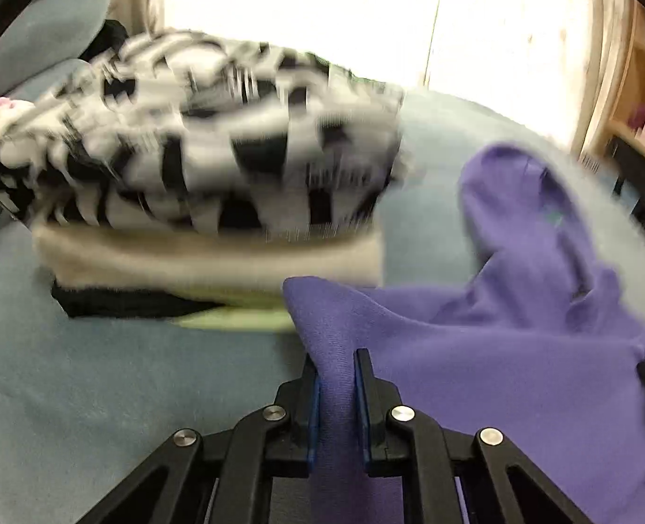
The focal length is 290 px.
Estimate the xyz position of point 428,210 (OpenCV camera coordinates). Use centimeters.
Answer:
(10.8, -5.5, 28.2)

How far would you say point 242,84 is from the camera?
0.147 metres

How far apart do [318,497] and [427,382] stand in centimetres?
8.3

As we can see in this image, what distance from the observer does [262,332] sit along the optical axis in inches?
6.78

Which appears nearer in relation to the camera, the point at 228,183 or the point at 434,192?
the point at 228,183

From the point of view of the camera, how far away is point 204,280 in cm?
15.6

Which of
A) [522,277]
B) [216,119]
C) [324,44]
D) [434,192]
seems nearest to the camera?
[216,119]

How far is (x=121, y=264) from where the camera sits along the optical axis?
0.148 meters

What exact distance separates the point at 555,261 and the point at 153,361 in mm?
342

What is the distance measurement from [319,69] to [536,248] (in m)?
0.251

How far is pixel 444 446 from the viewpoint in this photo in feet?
0.185

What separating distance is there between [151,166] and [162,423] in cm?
13.1

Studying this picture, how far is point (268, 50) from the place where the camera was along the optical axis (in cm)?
20.2

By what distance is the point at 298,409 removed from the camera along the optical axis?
76 mm

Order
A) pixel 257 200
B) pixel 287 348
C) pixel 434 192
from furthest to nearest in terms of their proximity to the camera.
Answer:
1. pixel 434 192
2. pixel 287 348
3. pixel 257 200

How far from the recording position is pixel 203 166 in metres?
0.109

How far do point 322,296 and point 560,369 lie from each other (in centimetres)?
17.3

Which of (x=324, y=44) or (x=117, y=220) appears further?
(x=324, y=44)

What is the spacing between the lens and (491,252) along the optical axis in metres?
0.218

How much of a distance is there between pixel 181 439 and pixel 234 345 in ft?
0.349

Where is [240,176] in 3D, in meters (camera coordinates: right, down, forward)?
(-0.036, -0.037, 0.119)

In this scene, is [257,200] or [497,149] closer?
[257,200]

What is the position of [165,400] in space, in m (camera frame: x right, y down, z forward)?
(-0.090, 0.076, 0.133)
